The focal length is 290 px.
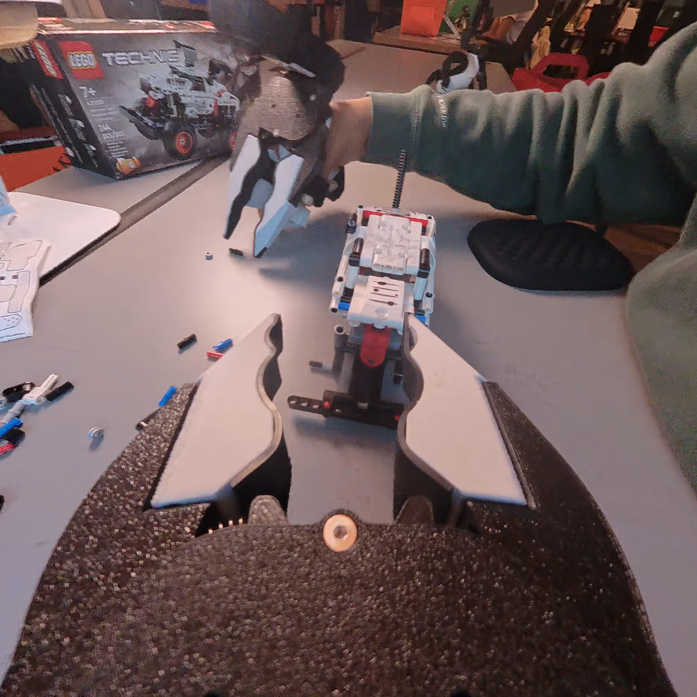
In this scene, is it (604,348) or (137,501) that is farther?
(604,348)

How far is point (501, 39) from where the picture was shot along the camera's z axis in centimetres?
246.9

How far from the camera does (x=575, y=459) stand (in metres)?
0.208

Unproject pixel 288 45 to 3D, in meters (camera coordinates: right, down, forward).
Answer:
(-0.045, -0.230, 0.222)

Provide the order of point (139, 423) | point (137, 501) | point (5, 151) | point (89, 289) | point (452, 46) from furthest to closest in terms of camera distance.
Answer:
point (452, 46) → point (5, 151) → point (89, 289) → point (139, 423) → point (137, 501)

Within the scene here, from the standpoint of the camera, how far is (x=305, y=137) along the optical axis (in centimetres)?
26.7

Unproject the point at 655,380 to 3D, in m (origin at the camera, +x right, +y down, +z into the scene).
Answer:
(0.258, 0.027, 0.246)

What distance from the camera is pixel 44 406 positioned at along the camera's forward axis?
0.655ft

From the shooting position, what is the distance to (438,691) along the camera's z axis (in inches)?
1.45

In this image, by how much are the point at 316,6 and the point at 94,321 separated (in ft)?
15.684

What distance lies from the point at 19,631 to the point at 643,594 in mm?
316

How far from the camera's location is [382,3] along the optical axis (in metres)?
3.331

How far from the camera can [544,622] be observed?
1.67 inches

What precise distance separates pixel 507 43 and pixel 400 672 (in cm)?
381.6

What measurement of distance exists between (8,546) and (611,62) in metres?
5.780

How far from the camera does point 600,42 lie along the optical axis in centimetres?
341.7

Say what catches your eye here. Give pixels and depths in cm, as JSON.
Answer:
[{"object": "black spring-like rod", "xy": [399, 181], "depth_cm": 30.6}, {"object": "green sleeve", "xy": [528, 132], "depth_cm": 32.1}, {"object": "grey tabletop", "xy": [528, 358], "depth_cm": 26.4}, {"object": "partly built lego truck", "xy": [383, 279], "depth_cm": 18.9}]

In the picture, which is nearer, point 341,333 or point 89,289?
point 341,333
